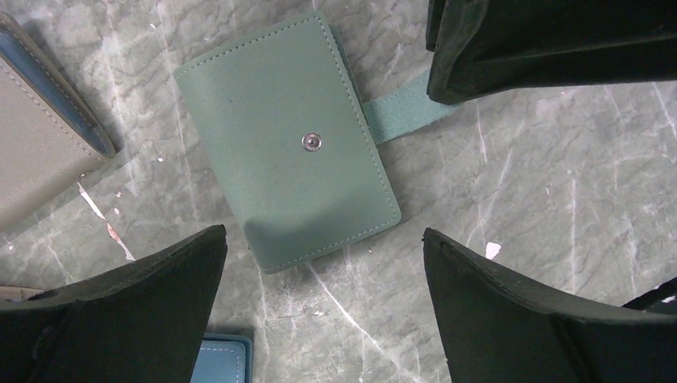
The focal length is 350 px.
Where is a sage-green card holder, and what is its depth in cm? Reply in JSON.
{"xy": [269, 93], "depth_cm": 15.3}
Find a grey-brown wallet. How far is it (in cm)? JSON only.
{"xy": [55, 143], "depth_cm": 15.3}
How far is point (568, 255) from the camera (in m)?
0.20
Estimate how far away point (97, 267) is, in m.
0.18
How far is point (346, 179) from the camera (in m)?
0.16
